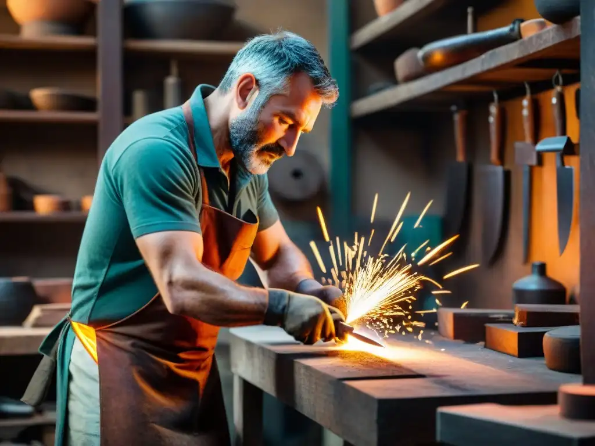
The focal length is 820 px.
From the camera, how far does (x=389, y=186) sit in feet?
13.7

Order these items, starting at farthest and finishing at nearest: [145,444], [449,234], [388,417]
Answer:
1. [449,234]
2. [145,444]
3. [388,417]

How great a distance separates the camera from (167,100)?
409 centimetres

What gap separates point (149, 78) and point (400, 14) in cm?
149

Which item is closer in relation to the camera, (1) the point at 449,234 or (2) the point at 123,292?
(2) the point at 123,292

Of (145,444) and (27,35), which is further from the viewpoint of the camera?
(27,35)

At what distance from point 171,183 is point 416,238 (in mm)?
1970

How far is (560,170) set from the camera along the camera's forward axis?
2.58 metres

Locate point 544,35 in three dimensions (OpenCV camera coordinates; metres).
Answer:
(0.67, -0.51, 2.24)

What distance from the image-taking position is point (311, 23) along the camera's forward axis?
4.33m

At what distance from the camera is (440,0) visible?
3.13 meters

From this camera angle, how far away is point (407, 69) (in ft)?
10.7

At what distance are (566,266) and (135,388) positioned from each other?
1558 millimetres

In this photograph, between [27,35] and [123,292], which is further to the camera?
[27,35]

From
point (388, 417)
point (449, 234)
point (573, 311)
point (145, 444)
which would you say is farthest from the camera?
point (449, 234)

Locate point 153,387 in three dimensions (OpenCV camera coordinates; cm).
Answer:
(-36, 41, 205)

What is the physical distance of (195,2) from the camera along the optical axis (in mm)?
4004

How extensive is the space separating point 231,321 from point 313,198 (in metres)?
2.31

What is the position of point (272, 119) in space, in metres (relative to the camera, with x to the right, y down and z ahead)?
(-0.07, -0.27, 2.12)

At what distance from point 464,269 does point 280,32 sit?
1667mm

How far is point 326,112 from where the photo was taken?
431cm

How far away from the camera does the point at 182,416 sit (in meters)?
2.10

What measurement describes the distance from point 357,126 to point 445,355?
197 cm
